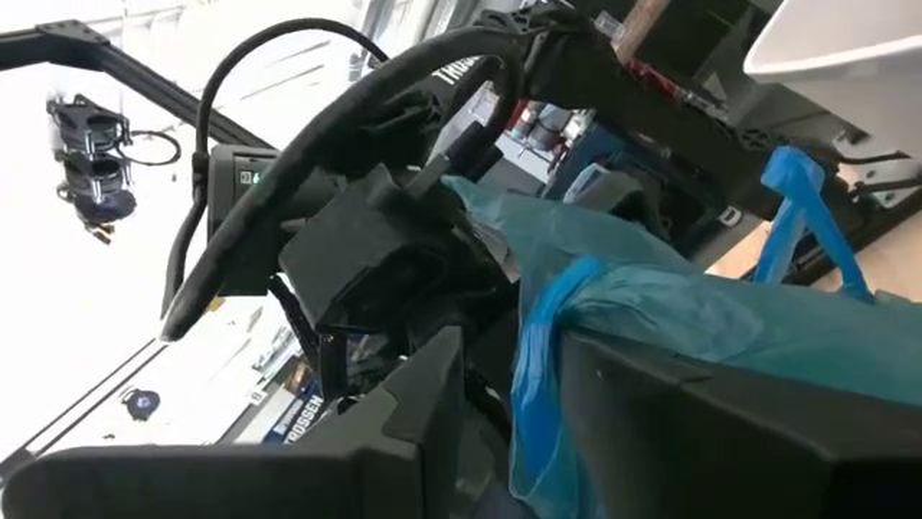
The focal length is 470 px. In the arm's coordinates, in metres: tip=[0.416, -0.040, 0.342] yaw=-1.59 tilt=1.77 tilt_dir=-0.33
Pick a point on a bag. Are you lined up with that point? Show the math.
Bag: pixel (555, 325)
Spot straight below the gripper: (507, 341)
Offset right in the image ≈ 0.009 m
Offset up in the image ≈ -0.009 m, after correcting for the viewing angle (in raw pixels, the point is above the landing spot)
Image right, in the arm's axes = (cos(yaw), sin(yaw)) = (cos(-1.59), sin(-1.59)) = (-0.019, -1.000)
Image up, in the arm's axes = (-sin(yaw), cos(yaw)) = (1.000, -0.019)
Move = offset right × image right + offset up × image up = 0.009 × (-0.019, -1.000) + (-0.009) × (1.000, -0.019) = (-0.009, -0.009) m
Goal = tip + move = (0.416, -0.040) + (-0.009, -0.009) = (0.407, -0.049) m
Length of the move = √((-0.009)² + (-0.009)²) = 0.013 m
Lined up (within 0.02 m)? 0.013 < 0.02, so yes
